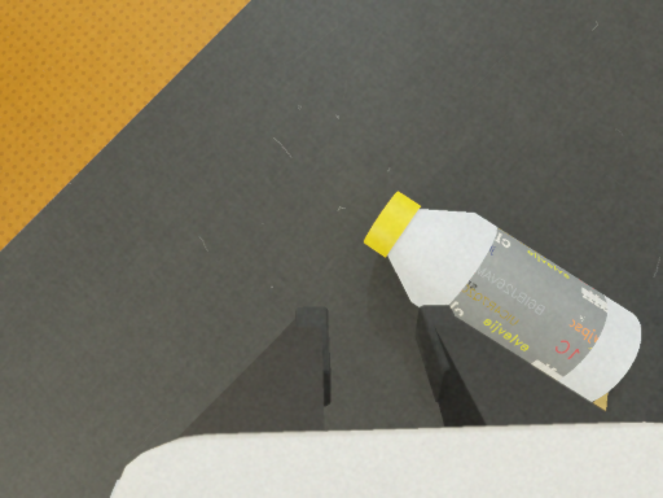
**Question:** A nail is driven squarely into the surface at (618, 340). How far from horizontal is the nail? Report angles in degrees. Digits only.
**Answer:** 76

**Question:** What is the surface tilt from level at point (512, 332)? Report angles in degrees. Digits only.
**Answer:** 34

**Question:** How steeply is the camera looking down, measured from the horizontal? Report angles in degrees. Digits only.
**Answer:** 82

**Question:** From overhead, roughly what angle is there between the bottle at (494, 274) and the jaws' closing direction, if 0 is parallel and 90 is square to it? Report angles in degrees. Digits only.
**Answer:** 36

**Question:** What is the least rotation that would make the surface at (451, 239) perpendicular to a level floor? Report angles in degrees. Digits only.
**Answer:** 60

